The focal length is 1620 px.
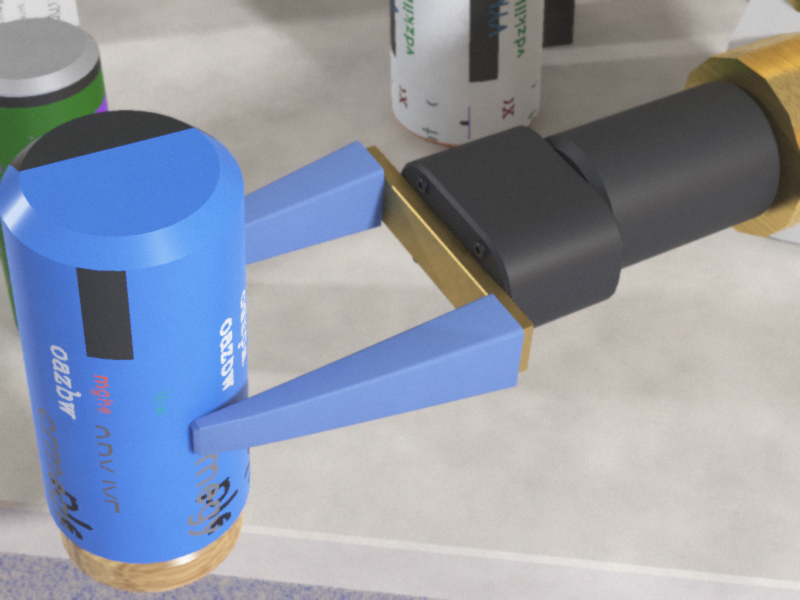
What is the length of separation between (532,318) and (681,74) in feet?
1.234

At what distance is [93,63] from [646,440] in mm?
258

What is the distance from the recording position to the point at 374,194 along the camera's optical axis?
52.5 centimetres

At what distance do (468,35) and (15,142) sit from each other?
0.232 m

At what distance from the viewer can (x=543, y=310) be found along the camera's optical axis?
1.638 ft

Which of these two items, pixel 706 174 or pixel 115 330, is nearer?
pixel 115 330

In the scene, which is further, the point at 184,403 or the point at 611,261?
the point at 611,261

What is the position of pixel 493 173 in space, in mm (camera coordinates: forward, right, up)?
(509, 29, 40)

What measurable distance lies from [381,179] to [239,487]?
0.109 metres

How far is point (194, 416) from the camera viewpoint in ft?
1.469

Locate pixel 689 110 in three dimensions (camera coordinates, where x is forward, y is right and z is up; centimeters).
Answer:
(53.1, 9.5, 6.2)

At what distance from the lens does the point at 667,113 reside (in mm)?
529

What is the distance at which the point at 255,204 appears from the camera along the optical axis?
20.07 inches

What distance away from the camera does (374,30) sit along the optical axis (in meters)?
0.878

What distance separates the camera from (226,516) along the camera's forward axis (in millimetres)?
490

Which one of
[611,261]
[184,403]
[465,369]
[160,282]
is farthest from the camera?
[611,261]

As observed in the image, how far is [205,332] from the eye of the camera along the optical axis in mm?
429

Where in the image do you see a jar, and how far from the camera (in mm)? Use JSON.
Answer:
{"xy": [132, 338], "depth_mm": 418}
